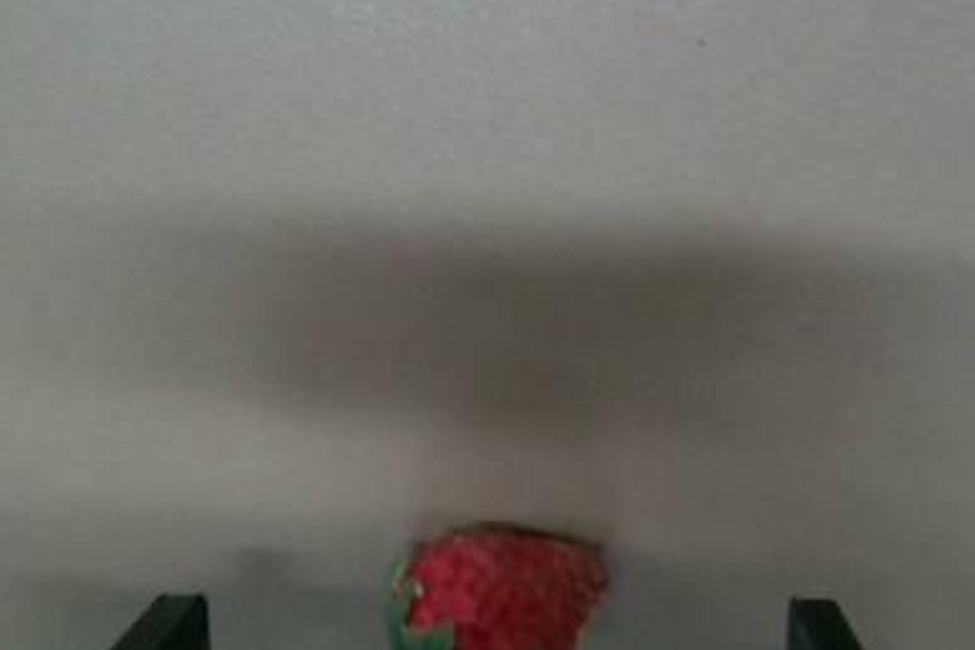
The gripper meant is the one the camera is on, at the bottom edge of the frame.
Determine the vertical component, in the gripper camera image, of the red strawberry at 490,605's offset from the gripper's pointing line. Roughly is fine.
Answer:
up 9 mm
Checking: how far is the red strawberry at 490,605 from my camera right now? Roughly is fine.
Answer:
150 mm
